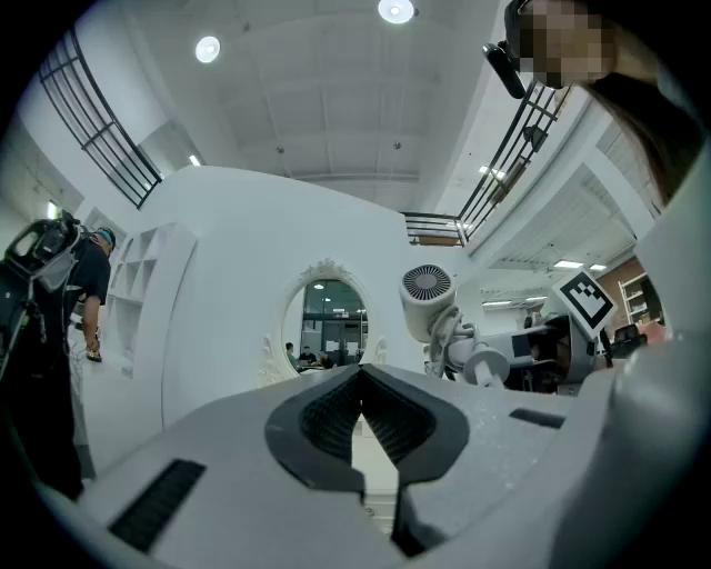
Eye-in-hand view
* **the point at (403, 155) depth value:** 393 cm
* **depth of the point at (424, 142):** 352 cm
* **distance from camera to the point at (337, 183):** 486 cm
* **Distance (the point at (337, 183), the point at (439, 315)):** 572 cm
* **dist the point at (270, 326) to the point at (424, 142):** 532 cm
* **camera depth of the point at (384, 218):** 115 cm
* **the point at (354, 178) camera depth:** 470 cm
